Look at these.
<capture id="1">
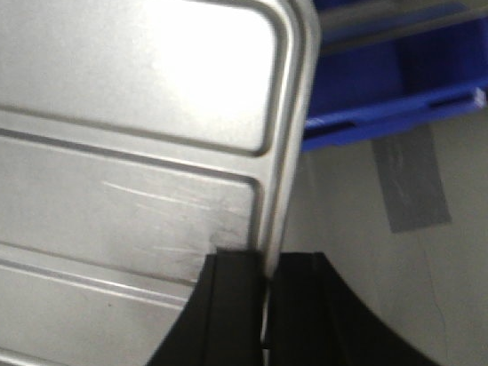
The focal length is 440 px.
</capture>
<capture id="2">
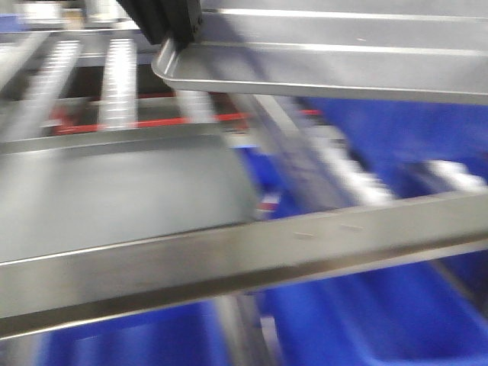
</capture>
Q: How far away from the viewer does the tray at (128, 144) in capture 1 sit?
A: The z-distance from the camera to the tray at (128, 144) in capture 1 is 122 millimeters.
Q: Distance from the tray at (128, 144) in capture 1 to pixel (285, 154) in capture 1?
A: The distance of pixel (285, 154) in capture 1 from the tray at (128, 144) in capture 1 is about 43 millimeters.
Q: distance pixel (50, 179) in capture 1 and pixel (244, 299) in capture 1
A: Measured point to point, pixel (50, 179) in capture 1 and pixel (244, 299) in capture 1 are 72 millimeters apart.
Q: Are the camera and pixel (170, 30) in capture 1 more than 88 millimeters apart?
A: yes
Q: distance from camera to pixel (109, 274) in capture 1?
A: The distance from the camera to pixel (109, 274) in capture 1 comes out to 137 millimeters.
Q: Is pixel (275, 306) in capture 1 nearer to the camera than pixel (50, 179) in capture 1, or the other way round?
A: From the camera's viewpoint, the closer of pixel (50, 179) in capture 1 and pixel (275, 306) in capture 1 is pixel (275, 306) in capture 1.
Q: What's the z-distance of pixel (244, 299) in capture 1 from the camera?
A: Seen from the camera, pixel (244, 299) in capture 1 lies at a depth of 93 millimeters.
